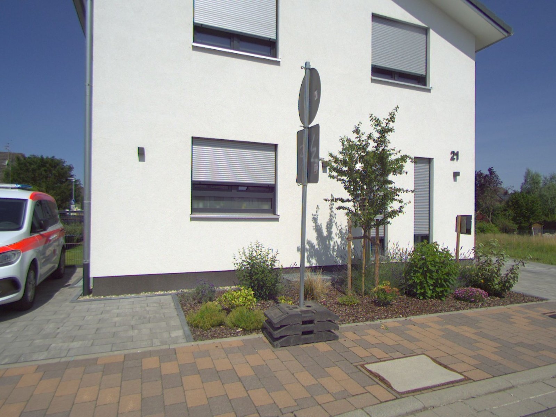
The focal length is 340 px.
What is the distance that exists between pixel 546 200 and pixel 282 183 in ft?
200

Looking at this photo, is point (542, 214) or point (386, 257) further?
point (542, 214)

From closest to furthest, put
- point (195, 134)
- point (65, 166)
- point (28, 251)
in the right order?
point (28, 251) → point (195, 134) → point (65, 166)

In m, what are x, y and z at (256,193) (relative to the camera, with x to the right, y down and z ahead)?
(-0.42, -0.29, 6.83)

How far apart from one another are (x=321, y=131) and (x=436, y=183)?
3293 mm

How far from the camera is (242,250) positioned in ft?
21.4

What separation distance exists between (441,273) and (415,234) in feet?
8.11

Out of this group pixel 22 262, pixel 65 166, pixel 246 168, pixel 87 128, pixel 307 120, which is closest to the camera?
pixel 307 120

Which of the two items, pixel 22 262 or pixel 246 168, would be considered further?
pixel 246 168

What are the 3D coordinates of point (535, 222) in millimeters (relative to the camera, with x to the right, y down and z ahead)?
(38313, 1974, 51176)

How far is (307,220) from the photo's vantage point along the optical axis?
7.06 metres

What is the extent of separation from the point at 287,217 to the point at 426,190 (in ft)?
12.3

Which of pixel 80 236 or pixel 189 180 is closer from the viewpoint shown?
pixel 80 236

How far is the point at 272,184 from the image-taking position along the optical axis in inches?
269

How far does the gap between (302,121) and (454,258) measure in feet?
16.9

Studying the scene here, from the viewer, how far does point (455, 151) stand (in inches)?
340

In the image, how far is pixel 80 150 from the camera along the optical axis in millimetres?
5676

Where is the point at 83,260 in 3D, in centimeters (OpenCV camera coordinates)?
(-328, 84, 573)

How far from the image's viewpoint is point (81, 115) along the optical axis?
5724mm

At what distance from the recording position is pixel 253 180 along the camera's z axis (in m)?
6.74

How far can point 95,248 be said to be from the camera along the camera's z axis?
220 inches

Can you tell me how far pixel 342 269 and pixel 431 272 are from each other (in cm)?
149

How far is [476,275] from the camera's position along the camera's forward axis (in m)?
6.32
